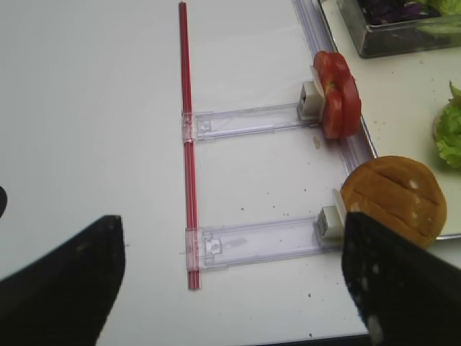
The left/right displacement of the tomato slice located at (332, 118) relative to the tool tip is 98mm to the right.
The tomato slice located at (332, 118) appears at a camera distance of 337mm.
